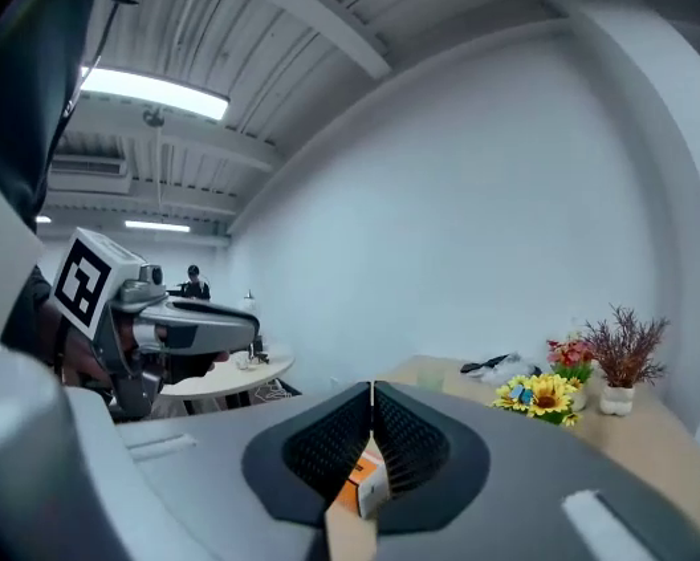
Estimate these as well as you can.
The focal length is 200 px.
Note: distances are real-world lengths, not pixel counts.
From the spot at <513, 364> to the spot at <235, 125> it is 2.91 metres.
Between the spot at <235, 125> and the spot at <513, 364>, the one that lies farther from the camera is the spot at <235, 125>.
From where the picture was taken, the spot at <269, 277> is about 2.42 metres away.
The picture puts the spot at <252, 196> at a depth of 2.75 metres.
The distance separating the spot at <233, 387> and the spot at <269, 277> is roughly 1.84 metres.
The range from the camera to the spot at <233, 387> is 0.71 metres.
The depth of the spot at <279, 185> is 2.30 metres.
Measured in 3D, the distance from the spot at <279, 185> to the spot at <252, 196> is 0.73 metres.
